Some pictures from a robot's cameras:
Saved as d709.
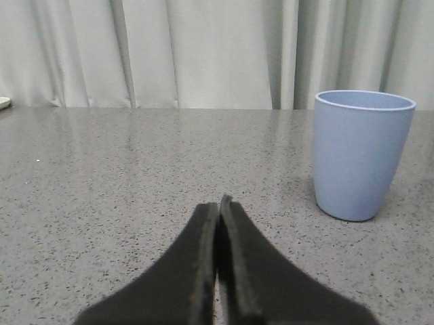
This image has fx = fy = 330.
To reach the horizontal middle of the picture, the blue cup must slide left.
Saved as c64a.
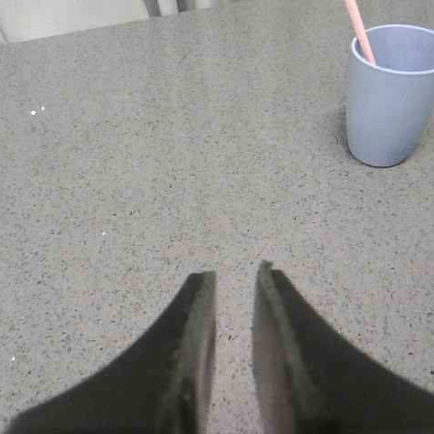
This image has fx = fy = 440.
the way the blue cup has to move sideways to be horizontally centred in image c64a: left.
